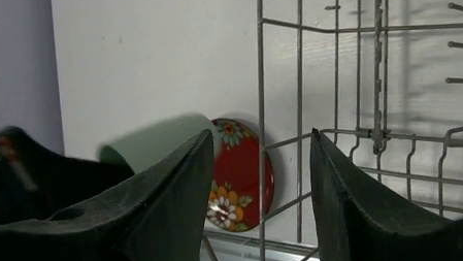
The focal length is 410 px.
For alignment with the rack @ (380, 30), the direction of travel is right.
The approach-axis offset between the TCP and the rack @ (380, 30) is 0.248 m.
